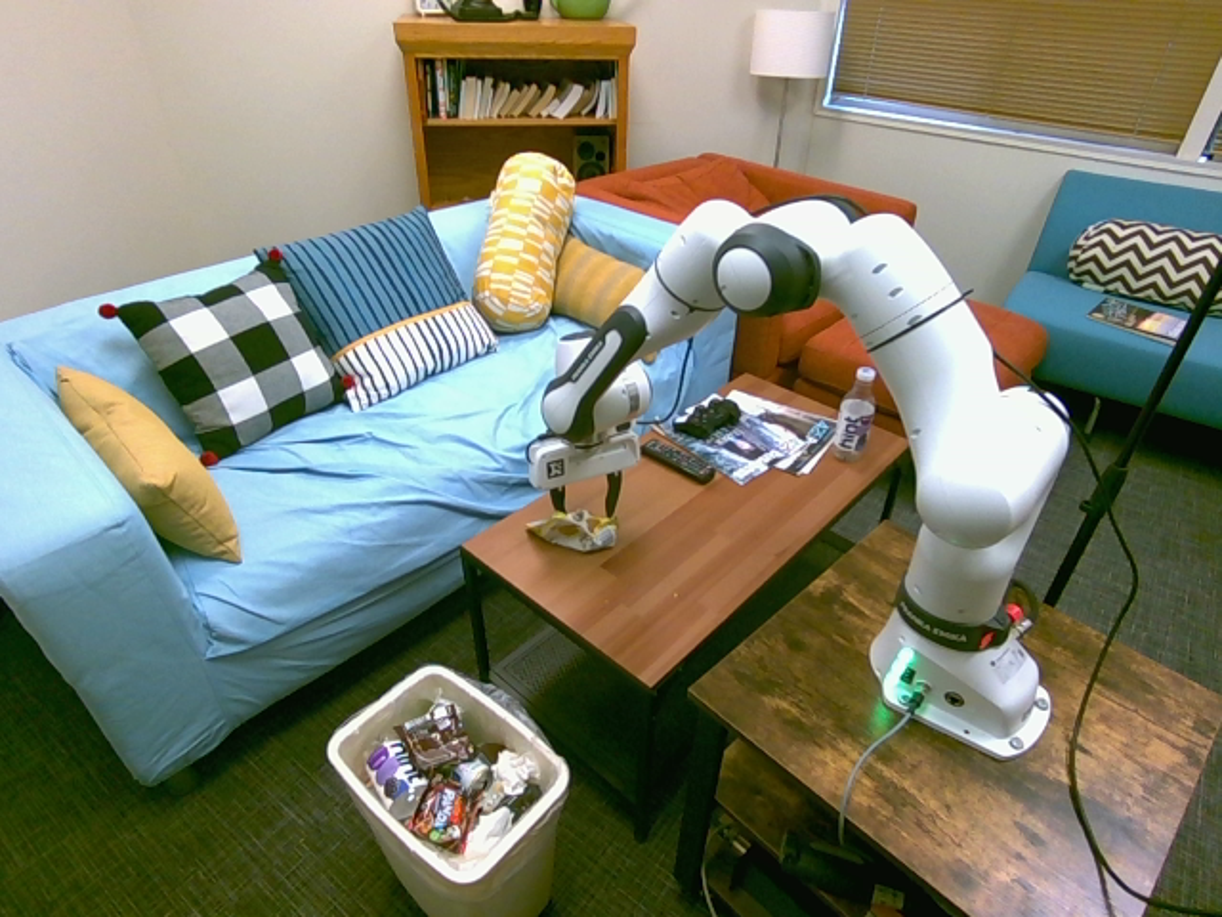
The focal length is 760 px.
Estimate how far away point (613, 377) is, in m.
1.029
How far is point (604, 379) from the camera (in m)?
1.034
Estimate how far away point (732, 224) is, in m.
0.894
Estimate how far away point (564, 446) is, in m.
1.259
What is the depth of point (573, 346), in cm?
118.0
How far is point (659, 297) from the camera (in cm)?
96.9
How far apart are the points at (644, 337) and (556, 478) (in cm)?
37.2
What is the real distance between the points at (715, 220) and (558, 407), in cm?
34.9
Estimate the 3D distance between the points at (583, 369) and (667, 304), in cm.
15.7
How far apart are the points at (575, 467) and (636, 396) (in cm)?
19.9
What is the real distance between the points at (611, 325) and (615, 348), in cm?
3.0
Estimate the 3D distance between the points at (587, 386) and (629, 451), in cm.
28.7
